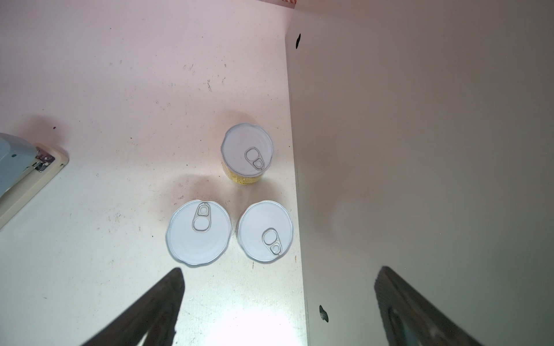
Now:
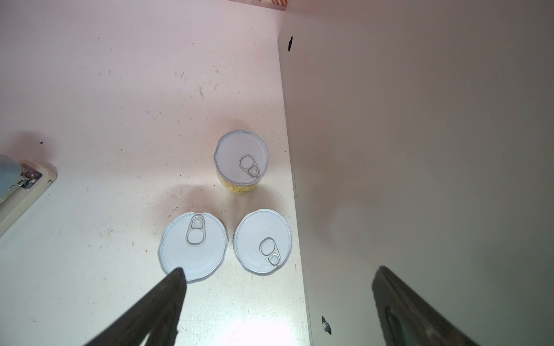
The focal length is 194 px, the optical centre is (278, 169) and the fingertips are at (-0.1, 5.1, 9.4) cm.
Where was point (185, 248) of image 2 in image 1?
[191, 234]
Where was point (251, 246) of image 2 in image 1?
[254, 235]
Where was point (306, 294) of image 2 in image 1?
[305, 285]
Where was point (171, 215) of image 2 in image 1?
[177, 203]
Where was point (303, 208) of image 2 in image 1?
[305, 201]
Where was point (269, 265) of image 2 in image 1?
[271, 254]
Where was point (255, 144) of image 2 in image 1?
[260, 137]
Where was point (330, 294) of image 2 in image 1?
[329, 284]
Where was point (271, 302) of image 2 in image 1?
[270, 291]
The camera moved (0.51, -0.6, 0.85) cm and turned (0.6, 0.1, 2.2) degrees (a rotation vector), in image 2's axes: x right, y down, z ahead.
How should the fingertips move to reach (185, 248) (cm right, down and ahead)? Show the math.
In image 1: (191, 234)
Lens distortion: small
Without the rotation = (191, 234) rotated by (-0.6, -0.1, -2.2) degrees = (193, 240)
Disparity in x = 193 - 185 = 8 px, too small to triangulate
Depth ~ 22.2 cm
Right of the camera ~ -10.7 cm
Down from the camera ~ 8.4 cm
Offset = (right, down, depth) - fingertips = (-10.7, 8.4, 22.2) - (-0.1, 5.1, 9.4) = (-10.6, 3.3, 12.8) cm
If I closed now, would that point be between the fingertips? no
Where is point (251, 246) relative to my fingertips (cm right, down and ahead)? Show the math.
In image 1: (254, 235)
Lens distortion: small
Without the rotation = (254, 235) rotated by (-0.6, -0.1, -2.2) degrees = (256, 238)
Disparity in y = 238 - 246 = -8 px, too small to triangulate
Depth ~ 24.0 cm
Right of the camera ~ -3.4 cm
Down from the camera ~ 8.9 cm
Offset = (right, down, depth) - fingertips = (-3.4, 8.9, 24.0) - (-0.1, 5.1, 9.4) = (-3.3, 3.8, 14.6) cm
If I closed now, would that point be between the fingertips? no
